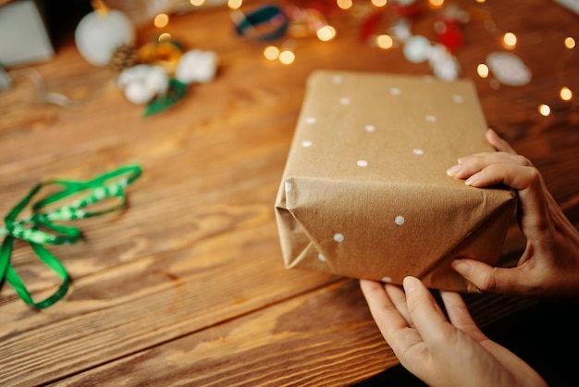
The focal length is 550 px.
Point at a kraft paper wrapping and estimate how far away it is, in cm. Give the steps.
Position in the image: (388, 181)
Edges: (299, 120), (498, 255)
Size in the image = sqrt((498 - 299)**2 + (255 - 120)**2) = 240 px
Real size ~ 18.8 cm
Depth = focal length * real size / size in the image = 550 * 18.8 / 240 = 43.1 cm
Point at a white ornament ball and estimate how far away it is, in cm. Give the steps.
Position in the image: (103, 35)
Edges: (79, 50), (129, 19)
Size in the image = sqrt((129 - 79)**2 + (50 - 19)**2) = 59 px
Real size ~ 6.9 cm
Depth = focal length * real size / size in the image = 550 * 6.9 / 59 = 64.3 cm
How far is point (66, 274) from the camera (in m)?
0.48
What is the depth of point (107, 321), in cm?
45.8
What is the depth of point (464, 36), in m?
0.69
